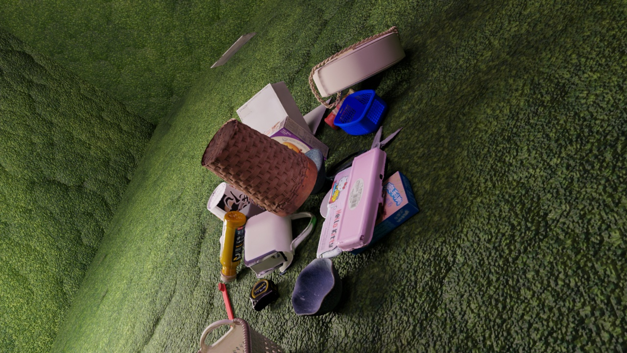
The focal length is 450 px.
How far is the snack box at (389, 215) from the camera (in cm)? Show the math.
Edges: (350, 252), (417, 204)
Real size ≈ 15.1 cm
Apparent size = √((417 − 350)² + (252 − 204)²) = 82 px
Distance = focal length × real size ÷ apparent size = 450 × 15.1 ÷ 82 = 82.9 cm
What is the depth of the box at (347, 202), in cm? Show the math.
Edges: (367, 151), (341, 253)
Real size ≈ 19.5 cm
Apparent size = √((367 − 341)² + (253 − 151)²) = 105 px
Distance = focal length × real size ÷ apparent size = 450 × 19.5 ÷ 105 = 83.6 cm
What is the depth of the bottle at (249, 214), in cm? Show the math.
Edges: (219, 242), (262, 208)
Real size ≈ 14.0 cm
Apparent size = √((262 − 219)² + (242 − 208)²) = 55 px
Distance = focal length × real size ÷ apparent size = 450 × 14.0 ÷ 55 = 114.5 cm
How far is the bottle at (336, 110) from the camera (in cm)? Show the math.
Edges: (354, 90), (329, 125)
Real size ≈ 11.0 cm
Apparent size = √((354 − 329)² + (125 − 90)²) = 43 px
Distance = focal length × real size ÷ apparent size = 450 × 11.0 ÷ 43 = 115.1 cm
